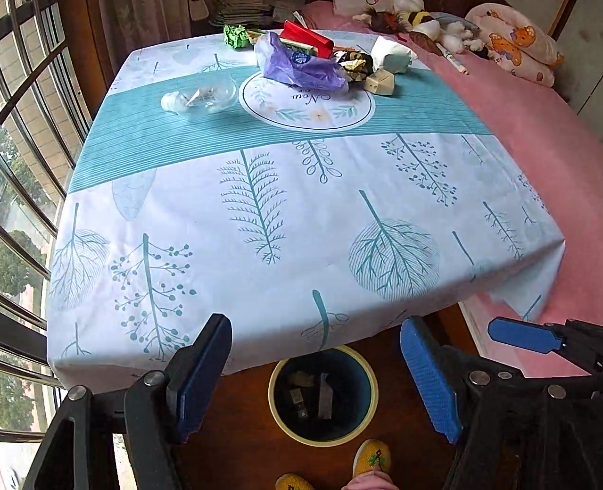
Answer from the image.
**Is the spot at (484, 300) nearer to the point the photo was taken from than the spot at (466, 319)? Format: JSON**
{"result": true}

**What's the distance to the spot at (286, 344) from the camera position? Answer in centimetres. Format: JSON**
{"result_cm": 23.6}

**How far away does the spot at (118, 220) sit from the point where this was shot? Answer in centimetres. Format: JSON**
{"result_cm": 25.7}

